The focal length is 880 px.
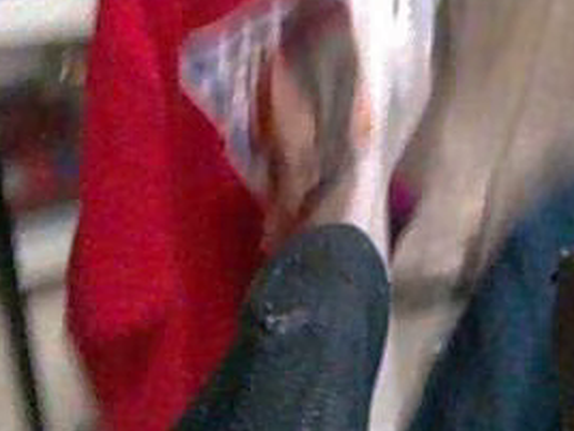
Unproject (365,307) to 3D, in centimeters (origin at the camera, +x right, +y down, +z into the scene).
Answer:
(0.7, 0.9, 8.3)

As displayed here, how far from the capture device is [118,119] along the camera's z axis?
54.2 cm

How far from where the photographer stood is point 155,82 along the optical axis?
54.4 centimetres

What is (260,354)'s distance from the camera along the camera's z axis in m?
0.071

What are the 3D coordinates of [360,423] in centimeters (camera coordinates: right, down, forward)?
(0.6, 1.7, 7.2)

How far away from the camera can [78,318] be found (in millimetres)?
565

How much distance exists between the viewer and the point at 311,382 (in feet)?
0.228

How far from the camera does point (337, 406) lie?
2.72 inches

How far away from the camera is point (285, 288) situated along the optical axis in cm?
8.0

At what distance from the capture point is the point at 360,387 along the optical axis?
0.074m

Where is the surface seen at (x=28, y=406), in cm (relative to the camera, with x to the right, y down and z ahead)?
(-24.1, 18.0, 86.2)

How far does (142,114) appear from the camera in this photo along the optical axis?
54.3cm
